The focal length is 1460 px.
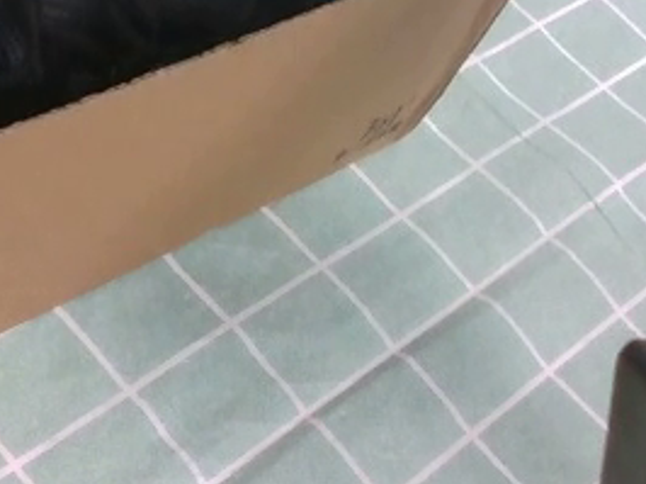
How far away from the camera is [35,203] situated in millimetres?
388

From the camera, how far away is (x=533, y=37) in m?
0.628

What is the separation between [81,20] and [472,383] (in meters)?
0.187

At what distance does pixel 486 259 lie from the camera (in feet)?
1.797

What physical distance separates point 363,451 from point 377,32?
0.440 feet

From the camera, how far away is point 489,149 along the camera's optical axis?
581 millimetres

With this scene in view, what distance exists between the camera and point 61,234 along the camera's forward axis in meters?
0.419

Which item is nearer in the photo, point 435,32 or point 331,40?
point 331,40

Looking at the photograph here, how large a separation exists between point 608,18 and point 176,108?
0.309 m

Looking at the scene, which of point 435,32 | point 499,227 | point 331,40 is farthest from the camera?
point 499,227

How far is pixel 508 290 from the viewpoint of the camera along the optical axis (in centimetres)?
54.3

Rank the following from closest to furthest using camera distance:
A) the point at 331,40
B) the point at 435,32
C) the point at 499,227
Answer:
the point at 331,40 < the point at 435,32 < the point at 499,227

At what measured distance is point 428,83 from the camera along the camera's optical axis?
0.534m

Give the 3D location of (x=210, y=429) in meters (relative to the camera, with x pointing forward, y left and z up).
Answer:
(0.464, 0.035, -0.059)

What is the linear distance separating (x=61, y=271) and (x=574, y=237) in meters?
0.216

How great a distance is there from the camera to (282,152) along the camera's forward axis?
0.489 m

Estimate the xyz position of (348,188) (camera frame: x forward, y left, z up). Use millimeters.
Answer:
(543, -9, 20)

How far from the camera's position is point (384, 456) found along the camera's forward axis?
483 mm

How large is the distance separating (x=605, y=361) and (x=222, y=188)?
0.518ft

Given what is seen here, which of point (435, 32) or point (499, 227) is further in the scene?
point (499, 227)

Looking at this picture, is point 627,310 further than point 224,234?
Yes

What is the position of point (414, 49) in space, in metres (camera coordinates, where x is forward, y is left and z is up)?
(0.493, -0.031, 0.064)

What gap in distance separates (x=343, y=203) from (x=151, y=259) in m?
0.084
